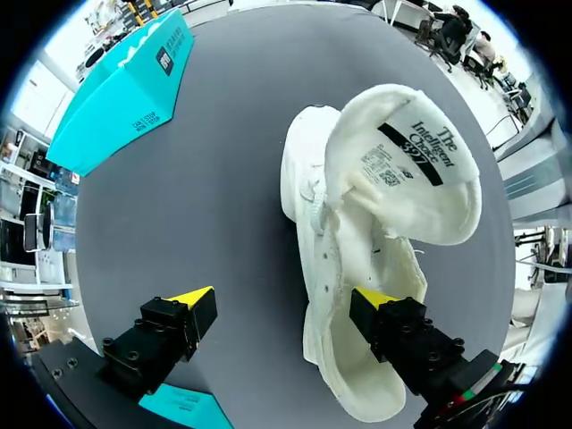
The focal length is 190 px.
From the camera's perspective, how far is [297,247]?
7.77 inches

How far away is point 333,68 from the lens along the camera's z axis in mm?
244

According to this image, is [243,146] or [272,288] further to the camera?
[243,146]

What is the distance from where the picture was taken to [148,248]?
0.206 m

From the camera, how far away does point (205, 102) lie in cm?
24.2

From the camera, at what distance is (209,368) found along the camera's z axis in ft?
0.574

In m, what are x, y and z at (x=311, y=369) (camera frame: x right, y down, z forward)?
(0.032, 0.179, 0.171)

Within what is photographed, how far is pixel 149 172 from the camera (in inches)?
8.88

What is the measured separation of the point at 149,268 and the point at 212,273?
10.0 centimetres

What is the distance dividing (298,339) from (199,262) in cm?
14.2

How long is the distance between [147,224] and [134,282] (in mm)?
90

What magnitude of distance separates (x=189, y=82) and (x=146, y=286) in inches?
14.14

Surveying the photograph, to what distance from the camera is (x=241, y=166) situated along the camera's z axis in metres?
0.217

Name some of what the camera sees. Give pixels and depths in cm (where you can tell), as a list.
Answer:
- dark table [224, 134]: 22.7 cm
- white shoe [393, 179]

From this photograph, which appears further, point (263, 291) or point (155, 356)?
point (263, 291)

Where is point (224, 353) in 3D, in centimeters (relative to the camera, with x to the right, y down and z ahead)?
(-7.2, 16.3, 17.9)

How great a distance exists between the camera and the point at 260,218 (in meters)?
0.204
